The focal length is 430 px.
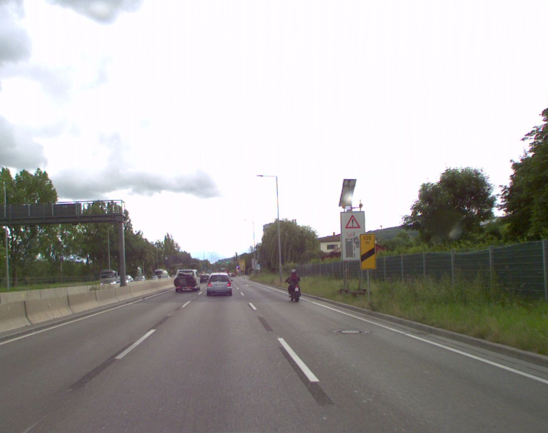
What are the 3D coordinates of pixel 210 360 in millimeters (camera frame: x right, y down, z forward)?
(-1144, 2487, 7150)

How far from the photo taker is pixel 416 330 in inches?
445

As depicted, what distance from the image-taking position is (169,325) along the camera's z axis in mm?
11974

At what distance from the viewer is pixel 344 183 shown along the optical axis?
75.8 feet

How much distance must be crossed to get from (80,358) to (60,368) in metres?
0.88

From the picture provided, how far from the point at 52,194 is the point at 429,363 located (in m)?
64.0

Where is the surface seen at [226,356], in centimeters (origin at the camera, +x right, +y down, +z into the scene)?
(-91, 255, 754)

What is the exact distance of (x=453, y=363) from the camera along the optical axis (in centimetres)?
725

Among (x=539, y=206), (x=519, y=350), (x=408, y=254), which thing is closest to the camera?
(x=519, y=350)

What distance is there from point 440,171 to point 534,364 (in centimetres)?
2962

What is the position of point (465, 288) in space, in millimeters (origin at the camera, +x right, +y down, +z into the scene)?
(6338, 2503, 15185)

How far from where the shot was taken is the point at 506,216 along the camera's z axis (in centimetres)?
3411

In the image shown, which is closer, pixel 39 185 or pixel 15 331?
pixel 15 331

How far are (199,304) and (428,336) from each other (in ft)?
41.2

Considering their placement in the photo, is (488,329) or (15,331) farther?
(15,331)

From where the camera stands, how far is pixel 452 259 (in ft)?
59.5

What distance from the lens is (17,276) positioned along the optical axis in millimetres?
57931

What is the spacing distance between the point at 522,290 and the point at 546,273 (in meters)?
1.09

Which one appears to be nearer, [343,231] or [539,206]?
[539,206]

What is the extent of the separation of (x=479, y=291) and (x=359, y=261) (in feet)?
19.8

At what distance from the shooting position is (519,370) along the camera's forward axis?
22.0ft

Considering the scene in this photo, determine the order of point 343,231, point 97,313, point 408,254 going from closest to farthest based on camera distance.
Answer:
1. point 97,313
2. point 343,231
3. point 408,254

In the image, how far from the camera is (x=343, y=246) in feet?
73.4
